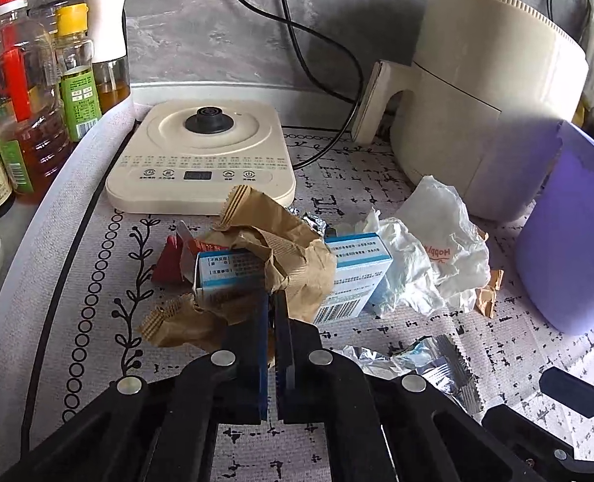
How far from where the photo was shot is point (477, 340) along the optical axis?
7.99 inches

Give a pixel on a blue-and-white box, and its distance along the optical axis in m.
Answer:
(356, 273), 0.165 m

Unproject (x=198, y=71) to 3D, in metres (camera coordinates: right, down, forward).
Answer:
(-0.133, -0.236, 0.354)

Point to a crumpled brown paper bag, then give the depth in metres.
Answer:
[292,258], 0.128 metres

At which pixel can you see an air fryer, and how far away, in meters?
[493,107], 0.227 meters

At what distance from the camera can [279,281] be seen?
12.0cm

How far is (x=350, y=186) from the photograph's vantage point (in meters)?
0.323

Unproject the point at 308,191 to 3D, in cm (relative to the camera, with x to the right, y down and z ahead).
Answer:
(1.2, -5.0, 30.2)

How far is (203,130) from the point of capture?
0.302 meters

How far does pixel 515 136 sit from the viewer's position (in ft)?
0.775

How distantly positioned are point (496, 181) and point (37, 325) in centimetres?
44.0

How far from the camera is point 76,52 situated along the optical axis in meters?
0.204

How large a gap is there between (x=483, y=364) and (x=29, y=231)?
14.12 inches

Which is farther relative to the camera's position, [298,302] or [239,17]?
[239,17]

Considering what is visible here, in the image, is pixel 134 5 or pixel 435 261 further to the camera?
pixel 134 5

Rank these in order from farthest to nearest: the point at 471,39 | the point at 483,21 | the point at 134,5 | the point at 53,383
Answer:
the point at 134,5 → the point at 471,39 → the point at 483,21 → the point at 53,383

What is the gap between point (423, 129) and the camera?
301 mm

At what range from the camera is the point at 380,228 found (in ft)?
0.697

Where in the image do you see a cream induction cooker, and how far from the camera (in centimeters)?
(204,161), 26.5 centimeters

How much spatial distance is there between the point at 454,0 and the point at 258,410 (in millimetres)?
363

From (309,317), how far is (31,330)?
0.616 feet
